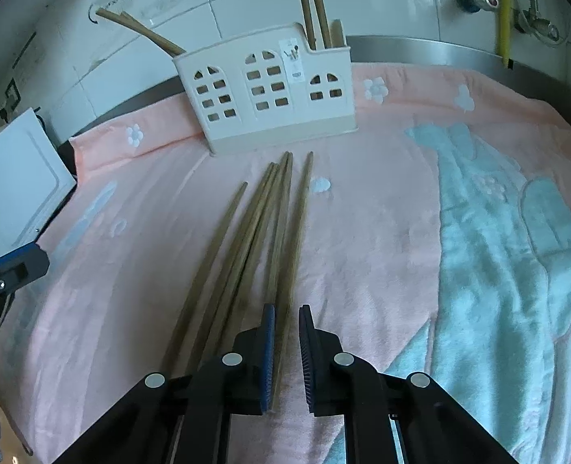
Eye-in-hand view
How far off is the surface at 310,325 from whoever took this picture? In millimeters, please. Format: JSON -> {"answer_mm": 102}
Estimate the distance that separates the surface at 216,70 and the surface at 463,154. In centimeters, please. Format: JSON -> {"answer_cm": 28.7}
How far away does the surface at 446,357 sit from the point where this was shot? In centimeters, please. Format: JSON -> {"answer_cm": 10.1}
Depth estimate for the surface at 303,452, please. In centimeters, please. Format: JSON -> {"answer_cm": 8.5}
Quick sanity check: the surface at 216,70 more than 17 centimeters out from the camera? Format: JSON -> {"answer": true}
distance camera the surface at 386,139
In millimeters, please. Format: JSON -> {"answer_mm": 262}
